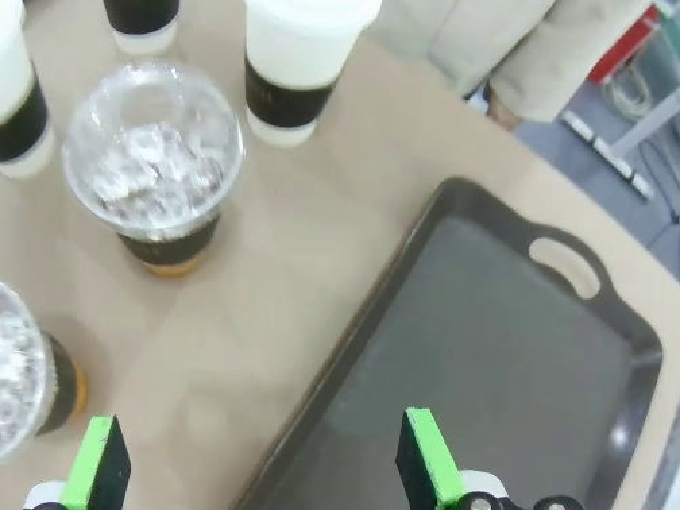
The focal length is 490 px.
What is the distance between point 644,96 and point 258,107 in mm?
2404

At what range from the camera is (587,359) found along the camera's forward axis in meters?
0.411

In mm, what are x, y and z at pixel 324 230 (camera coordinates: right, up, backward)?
(-12, 20, -394)

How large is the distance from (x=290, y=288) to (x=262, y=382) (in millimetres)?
75

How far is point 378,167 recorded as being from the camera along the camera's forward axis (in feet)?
1.391

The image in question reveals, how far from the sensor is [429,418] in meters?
0.121

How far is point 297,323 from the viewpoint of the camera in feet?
1.198

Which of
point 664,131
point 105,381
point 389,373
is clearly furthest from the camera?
point 664,131

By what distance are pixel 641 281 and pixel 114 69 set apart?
573 mm

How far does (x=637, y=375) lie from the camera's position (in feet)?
1.358

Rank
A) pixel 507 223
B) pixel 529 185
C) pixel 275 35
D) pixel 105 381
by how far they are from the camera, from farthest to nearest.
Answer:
pixel 529 185
pixel 507 223
pixel 105 381
pixel 275 35

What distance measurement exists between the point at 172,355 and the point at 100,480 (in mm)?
257

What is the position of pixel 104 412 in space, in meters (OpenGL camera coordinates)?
(-0.169, -0.113, -0.312)

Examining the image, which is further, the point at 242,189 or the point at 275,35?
the point at 242,189

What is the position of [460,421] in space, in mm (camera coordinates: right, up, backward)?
(97, -131, -365)

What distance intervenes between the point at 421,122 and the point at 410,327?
0.197 meters

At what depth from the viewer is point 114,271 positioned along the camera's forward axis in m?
0.345

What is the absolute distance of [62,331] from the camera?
1.056 ft

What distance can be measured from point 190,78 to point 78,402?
22.2 centimetres

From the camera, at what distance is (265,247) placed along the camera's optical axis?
14.89 inches

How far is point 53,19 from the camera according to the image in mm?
402

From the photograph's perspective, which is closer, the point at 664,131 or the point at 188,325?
the point at 188,325
